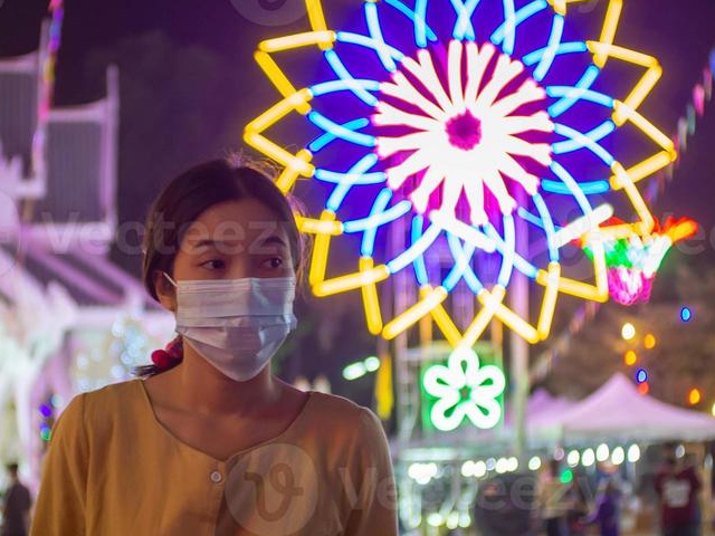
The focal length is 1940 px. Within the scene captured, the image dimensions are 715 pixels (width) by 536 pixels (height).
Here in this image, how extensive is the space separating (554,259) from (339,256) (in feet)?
115

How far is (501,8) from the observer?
23169 mm

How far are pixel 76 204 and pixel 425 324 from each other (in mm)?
9109

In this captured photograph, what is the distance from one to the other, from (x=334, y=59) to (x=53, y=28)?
7.75 m

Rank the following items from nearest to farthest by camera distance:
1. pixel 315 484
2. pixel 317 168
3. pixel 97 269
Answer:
pixel 315 484 < pixel 317 168 < pixel 97 269

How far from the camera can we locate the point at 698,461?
3561 cm

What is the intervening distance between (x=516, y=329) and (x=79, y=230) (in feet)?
59.7

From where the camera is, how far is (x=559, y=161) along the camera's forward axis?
2396 centimetres

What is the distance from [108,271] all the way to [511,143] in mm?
18591

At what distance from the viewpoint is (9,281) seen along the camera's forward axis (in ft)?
113

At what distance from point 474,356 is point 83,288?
42.4 feet

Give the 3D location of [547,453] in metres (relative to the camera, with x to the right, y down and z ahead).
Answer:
(3.49, 3.41, 35.79)

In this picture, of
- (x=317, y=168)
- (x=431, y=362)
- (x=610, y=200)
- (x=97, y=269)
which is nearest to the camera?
(x=317, y=168)

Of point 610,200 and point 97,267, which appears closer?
point 97,267

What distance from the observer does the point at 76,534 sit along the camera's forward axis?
11.6 ft

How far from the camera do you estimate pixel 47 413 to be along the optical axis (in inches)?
1498

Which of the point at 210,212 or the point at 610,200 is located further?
the point at 610,200

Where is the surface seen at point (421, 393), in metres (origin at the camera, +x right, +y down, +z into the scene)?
(1.17, 2.30, 35.64)

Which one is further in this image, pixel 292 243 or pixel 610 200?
pixel 610 200

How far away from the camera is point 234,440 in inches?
138

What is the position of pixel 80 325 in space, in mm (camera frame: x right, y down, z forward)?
(-5325, 1109, 37149)

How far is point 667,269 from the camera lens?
57514 mm

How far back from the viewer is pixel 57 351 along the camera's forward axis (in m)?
37.2
